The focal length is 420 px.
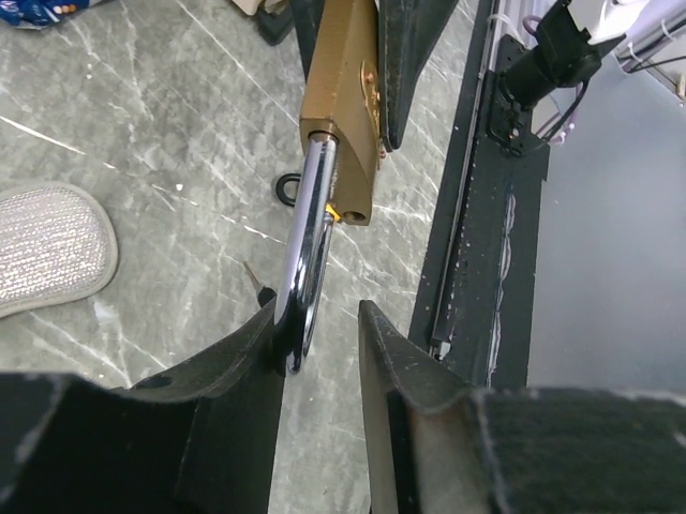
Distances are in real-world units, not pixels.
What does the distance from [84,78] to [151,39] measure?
0.251 ft

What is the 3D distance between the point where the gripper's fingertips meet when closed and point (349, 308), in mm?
257

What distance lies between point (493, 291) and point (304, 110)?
0.430m

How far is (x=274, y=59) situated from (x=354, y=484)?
0.426 metres

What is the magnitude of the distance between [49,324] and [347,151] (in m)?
0.292

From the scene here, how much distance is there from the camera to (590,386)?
51.0 cm

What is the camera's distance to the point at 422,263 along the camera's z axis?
0.457 m

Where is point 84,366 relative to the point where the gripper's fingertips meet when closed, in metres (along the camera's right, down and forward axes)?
(-0.181, 0.060, 0.152)

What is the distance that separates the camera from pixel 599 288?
568mm

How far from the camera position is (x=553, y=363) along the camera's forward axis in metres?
0.493

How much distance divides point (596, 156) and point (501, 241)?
285mm

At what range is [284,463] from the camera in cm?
34.2

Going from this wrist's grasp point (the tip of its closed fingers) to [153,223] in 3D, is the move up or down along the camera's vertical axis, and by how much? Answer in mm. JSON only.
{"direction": "up", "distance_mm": 48}

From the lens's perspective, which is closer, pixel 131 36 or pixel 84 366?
pixel 84 366

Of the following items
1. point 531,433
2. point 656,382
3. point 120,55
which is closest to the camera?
point 531,433

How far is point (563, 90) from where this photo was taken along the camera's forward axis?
0.662 metres

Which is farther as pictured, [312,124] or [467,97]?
[467,97]

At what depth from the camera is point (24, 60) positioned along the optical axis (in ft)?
1.115

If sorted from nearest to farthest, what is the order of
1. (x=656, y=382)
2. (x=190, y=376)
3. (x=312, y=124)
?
(x=190, y=376)
(x=312, y=124)
(x=656, y=382)

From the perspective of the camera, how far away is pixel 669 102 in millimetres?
817

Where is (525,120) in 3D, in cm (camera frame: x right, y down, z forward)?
(25.9, -19.6, 58.6)

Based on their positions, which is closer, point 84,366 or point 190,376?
point 190,376

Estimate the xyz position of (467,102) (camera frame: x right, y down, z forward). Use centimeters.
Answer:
(17.1, -21.3, 56.5)

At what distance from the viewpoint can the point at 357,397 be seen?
38.3 cm

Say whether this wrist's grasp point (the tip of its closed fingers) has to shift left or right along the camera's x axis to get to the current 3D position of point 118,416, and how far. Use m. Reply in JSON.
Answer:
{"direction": "left", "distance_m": 0.018}

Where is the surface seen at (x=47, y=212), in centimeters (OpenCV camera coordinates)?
(-21.5, -3.5, 30.4)

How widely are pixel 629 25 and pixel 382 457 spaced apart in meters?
0.563
